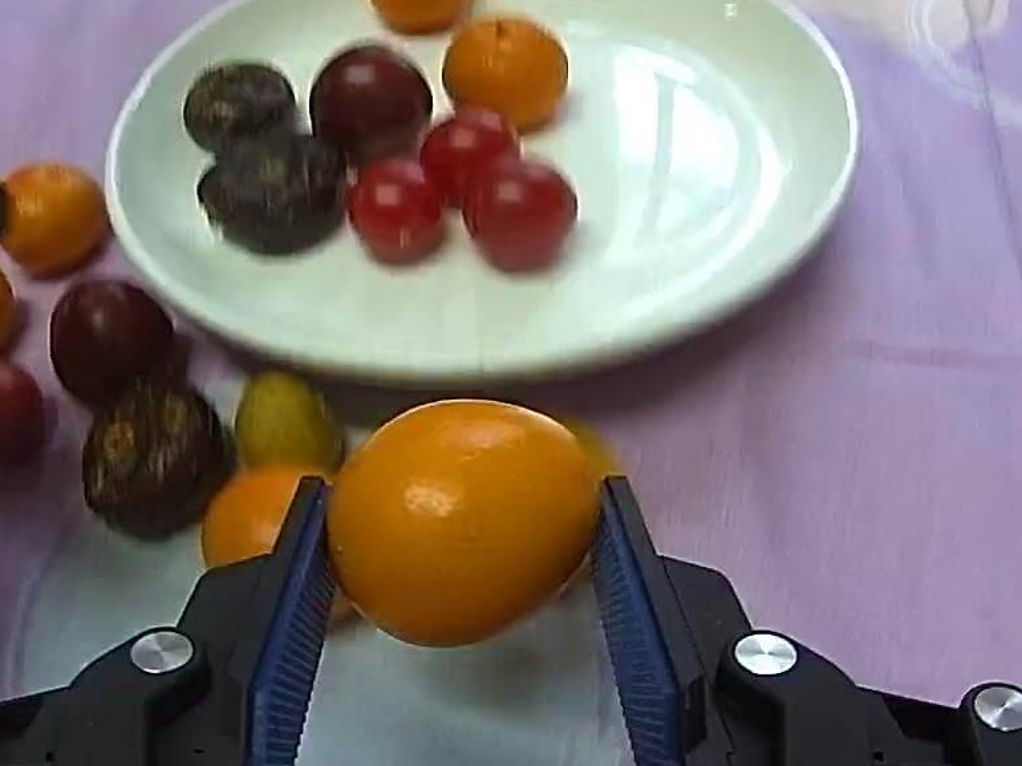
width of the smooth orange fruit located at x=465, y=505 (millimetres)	38
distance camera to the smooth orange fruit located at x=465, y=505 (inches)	4
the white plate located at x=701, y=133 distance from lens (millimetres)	278
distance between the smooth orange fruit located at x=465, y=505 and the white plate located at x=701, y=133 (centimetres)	21
